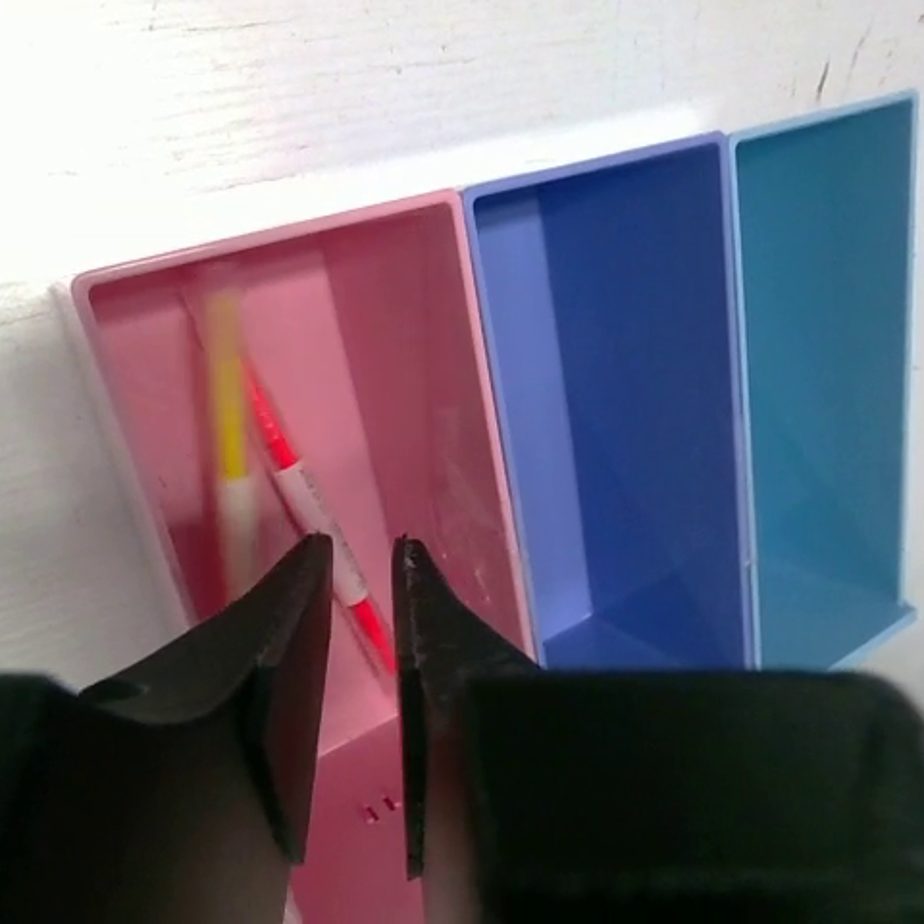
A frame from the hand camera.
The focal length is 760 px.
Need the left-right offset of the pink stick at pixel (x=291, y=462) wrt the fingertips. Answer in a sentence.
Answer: In the left-right direction, the pink stick at pixel (x=291, y=462) is displaced from the claw by 2.2 centimeters left.
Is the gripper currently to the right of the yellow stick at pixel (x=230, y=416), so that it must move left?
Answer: Yep
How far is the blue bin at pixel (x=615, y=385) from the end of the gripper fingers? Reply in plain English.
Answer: Straight-line range from the fingertips to the blue bin at pixel (x=615, y=385): 12.1 centimeters.
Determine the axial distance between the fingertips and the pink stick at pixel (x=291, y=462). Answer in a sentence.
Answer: Measured along the approach axis, the fingertips are short of the pink stick at pixel (x=291, y=462) by 5.6 centimeters.
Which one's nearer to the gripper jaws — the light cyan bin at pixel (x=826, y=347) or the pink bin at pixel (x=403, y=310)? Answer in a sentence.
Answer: For the light cyan bin at pixel (x=826, y=347) versus the pink bin at pixel (x=403, y=310), the item nearer the tool tip is the pink bin.
